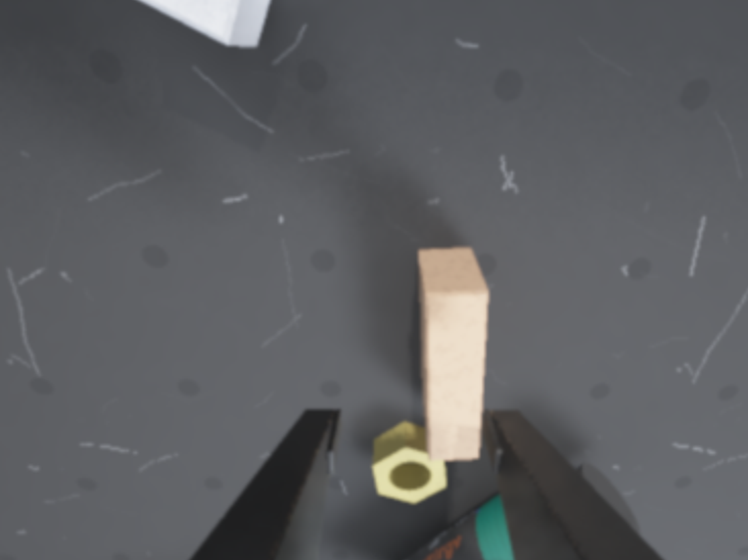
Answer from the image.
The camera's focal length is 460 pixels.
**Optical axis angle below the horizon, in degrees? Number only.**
65

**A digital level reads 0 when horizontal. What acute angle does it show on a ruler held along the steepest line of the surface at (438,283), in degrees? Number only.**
89

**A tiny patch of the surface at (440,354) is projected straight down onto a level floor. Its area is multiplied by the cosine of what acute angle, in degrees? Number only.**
1

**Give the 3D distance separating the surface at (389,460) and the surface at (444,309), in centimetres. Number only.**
7.5

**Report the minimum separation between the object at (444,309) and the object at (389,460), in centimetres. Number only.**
1.2

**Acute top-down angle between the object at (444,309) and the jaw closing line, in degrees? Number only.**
87

